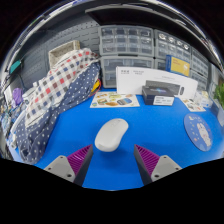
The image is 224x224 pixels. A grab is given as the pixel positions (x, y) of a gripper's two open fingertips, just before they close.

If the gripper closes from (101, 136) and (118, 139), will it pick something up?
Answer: No

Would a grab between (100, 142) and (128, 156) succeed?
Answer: No

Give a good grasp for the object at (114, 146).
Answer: [[94, 136], [125, 139]]

